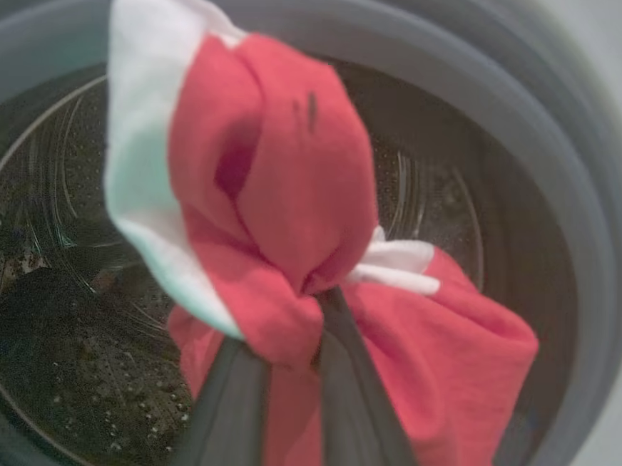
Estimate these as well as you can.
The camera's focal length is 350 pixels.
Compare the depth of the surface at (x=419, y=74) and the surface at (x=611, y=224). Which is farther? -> The surface at (x=611, y=224).
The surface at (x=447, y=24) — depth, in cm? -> ~8.7 centimetres.
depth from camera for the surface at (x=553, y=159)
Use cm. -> ~10.5 centimetres.
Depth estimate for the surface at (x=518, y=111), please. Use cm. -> ~9.7 centimetres.
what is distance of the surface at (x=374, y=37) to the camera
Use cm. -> ~8.6 centimetres.
